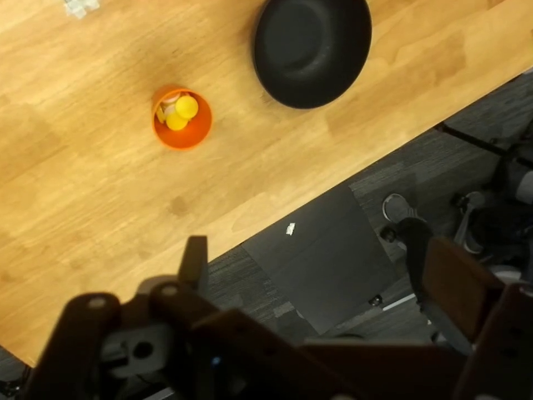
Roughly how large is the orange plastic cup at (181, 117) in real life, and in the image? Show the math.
Actual size ~ 8.5 cm
Edges: (180, 149), (183, 87)
Size in the image = sqrt((183 - 180)**2 + (149 - 87)**2) = 62 px
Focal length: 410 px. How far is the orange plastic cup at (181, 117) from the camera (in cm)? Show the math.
Depth = focal length * actual size / size in the image = 410 * 8.5 / 62 = 56.2 cm
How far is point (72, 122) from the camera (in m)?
0.550
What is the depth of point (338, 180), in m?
0.723
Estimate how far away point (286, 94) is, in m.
0.580
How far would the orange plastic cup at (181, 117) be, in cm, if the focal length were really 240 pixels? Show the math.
Depth = focal length * actual size / size in the image = 240 * 8.5 / 62 = 32.9 cm
